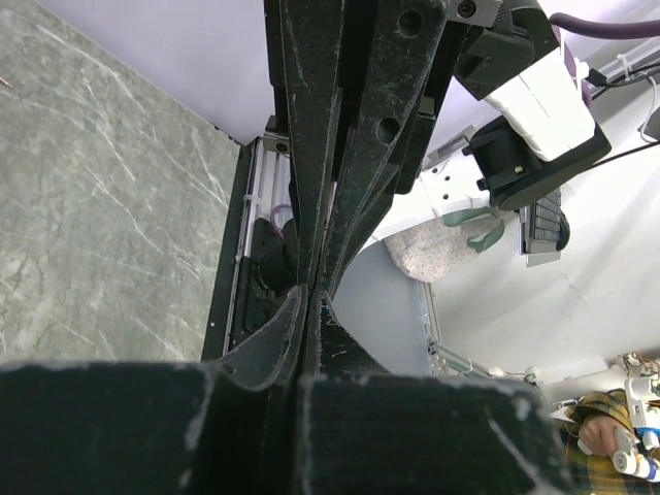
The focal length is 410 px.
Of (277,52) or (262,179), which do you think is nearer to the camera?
(277,52)

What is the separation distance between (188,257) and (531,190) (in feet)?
1.380

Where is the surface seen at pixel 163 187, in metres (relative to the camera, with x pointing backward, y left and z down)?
(-0.545, 0.224, -0.085)

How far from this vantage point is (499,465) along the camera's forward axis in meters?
0.029

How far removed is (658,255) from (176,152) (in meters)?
1.399

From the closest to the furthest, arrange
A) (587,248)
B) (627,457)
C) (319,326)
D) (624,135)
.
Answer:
(319,326)
(627,457)
(624,135)
(587,248)

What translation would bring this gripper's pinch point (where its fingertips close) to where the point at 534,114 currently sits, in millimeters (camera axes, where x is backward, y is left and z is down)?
(-187, -179, -131)

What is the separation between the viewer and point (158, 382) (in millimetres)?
33

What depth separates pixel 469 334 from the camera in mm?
1720

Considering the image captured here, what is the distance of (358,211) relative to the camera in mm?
148

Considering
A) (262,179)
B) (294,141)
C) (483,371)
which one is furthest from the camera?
(483,371)

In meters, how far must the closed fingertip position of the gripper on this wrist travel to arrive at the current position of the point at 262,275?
0.451

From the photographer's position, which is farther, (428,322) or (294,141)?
(428,322)

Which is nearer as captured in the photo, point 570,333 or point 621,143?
point 621,143

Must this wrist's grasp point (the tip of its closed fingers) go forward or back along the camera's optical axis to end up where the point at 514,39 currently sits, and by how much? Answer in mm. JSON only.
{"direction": "forward", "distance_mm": 80}

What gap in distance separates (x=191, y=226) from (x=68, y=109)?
201mm

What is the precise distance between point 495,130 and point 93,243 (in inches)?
18.23

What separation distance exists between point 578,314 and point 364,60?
175.0 cm

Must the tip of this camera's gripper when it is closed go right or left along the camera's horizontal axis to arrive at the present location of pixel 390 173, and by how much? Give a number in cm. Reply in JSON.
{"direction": "right", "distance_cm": 3.2}

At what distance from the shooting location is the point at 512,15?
0.225 m

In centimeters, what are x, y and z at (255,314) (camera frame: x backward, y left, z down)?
(-55.9, 10.2, 8.8)

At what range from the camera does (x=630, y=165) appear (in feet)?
3.170

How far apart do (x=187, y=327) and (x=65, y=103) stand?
31.1cm

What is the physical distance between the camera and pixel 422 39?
123 millimetres

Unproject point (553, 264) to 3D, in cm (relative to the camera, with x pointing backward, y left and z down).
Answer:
(-131.8, -73.9, 4.7)

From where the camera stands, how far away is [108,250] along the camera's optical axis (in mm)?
449

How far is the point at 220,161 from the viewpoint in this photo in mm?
657
